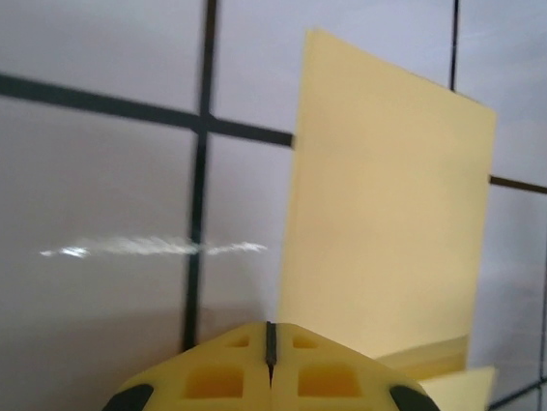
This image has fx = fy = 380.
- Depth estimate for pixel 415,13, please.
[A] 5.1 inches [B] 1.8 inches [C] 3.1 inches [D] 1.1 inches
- A
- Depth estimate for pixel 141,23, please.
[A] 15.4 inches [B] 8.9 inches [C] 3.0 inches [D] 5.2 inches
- C
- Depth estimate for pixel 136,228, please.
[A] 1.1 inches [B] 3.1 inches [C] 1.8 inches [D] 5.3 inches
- B
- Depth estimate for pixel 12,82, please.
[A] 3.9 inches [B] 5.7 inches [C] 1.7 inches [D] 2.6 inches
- D
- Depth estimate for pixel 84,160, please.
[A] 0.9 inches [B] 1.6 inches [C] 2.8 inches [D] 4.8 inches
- C
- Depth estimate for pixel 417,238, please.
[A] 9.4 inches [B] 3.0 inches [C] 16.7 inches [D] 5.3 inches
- D
